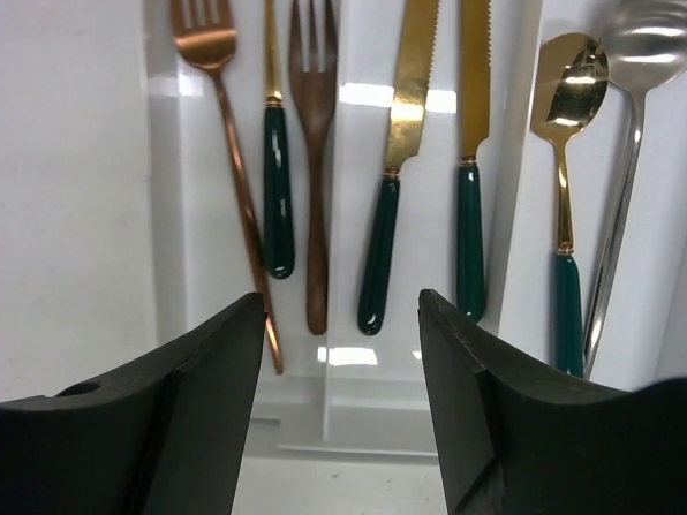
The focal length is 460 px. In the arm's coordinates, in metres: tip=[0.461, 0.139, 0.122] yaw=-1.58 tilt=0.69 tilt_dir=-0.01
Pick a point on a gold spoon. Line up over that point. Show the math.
Gold spoon: at (571, 83)
Spot straight below the gripper: (348, 248)
Gap right in the picture ~ 0.100 m
Gap up in the picture ~ 0.077 m
Picture right, in the arm's axes = (cos(yaw), sin(yaw)) = (cos(-1.58), sin(-1.58)) = (-0.009, -1.000)
Picture up, in the arm's axes = (-sin(yaw), cos(yaw)) = (1.000, -0.009)
Move = gap right * picture right + gap up * picture up = 0.100 * (-0.009, -1.000) + 0.077 * (1.000, -0.009) = (0.076, -0.101) m
New position = tip + move = (0.461, 0.139) + (0.076, -0.101) = (0.537, 0.038) m
Length of the move = sqrt(0.076**2 + (-0.101)**2) = 0.126 m
Already lined up (within 0.02 m)? 0.126 >= 0.02, so no
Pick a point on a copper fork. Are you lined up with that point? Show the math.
Copper fork: at (205, 33)
Spot straight below the gripper: (348, 248)
Gap right in the picture ~ -0.060 m
Gap up in the picture ~ 0.099 m
Picture right, in the arm's axes = (cos(yaw), sin(yaw)) = (cos(-1.58), sin(-1.58)) = (-0.009, -1.000)
Picture up, in the arm's axes = (-sin(yaw), cos(yaw)) = (1.000, -0.009)
Move = gap right * picture right + gap up * picture up = -0.060 * (-0.009, -1.000) + 0.099 * (1.000, -0.009) = (0.100, 0.059) m
New position = tip + move = (0.461, 0.139) + (0.100, 0.059) = (0.561, 0.198) m
Length of the move = sqrt(0.100**2 + 0.059**2) = 0.116 m
Lined up (within 0.02 m)? 0.116 >= 0.02, so no
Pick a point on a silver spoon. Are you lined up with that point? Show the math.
Silver spoon: at (661, 25)
Spot straight below the gripper: (348, 248)
Gap right in the picture ~ 0.136 m
Gap up in the picture ~ 0.099 m
Picture right, in the arm's axes = (cos(yaw), sin(yaw)) = (cos(-1.58), sin(-1.58)) = (-0.009, -1.000)
Picture up, in the arm's axes = (-sin(yaw), cos(yaw)) = (1.000, -0.009)
Move = gap right * picture right + gap up * picture up = 0.136 * (-0.009, -1.000) + 0.099 * (1.000, -0.009) = (0.098, -0.137) m
New position = tip + move = (0.461, 0.139) + (0.098, -0.137) = (0.559, 0.002) m
Length of the move = sqrt(0.098**2 + (-0.137)**2) = 0.168 m
Lined up (within 0.02 m)? 0.168 >= 0.02, so no
